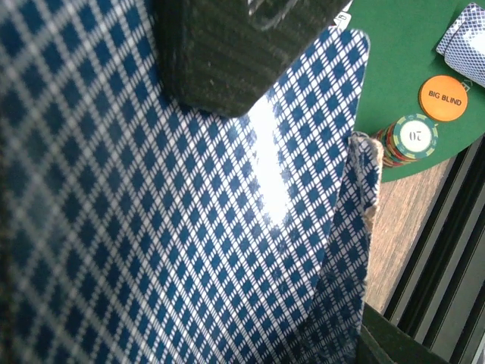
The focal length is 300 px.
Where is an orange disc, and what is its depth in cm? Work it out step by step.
Location: (443, 98)
Edge pixels: (419, 98), (467, 98)
Span in pixels = 467 − 419 = 48 px
True span ≈ 5.0 cm
Depth = focal length × true span ÷ span in pixels = 300 × 5.0 ÷ 48 = 31.2 cm
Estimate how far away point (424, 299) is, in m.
0.289
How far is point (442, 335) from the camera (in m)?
0.284
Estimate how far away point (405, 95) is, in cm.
30.6
